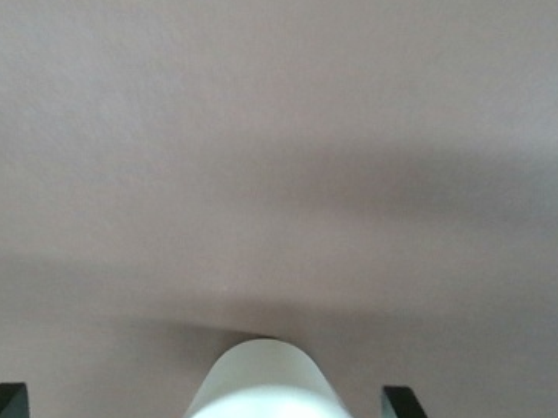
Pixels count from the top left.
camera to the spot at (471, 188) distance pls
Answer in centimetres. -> Depth: 28.0 centimetres.
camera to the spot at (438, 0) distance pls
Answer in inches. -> I'd say 10.6 inches.
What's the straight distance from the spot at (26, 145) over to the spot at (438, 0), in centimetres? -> roughly 20.0 centimetres
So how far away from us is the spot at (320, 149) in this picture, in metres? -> Roughly 0.276 metres from the viewpoint.
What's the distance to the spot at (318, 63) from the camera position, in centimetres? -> About 27.0 centimetres.
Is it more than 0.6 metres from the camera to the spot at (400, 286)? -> no
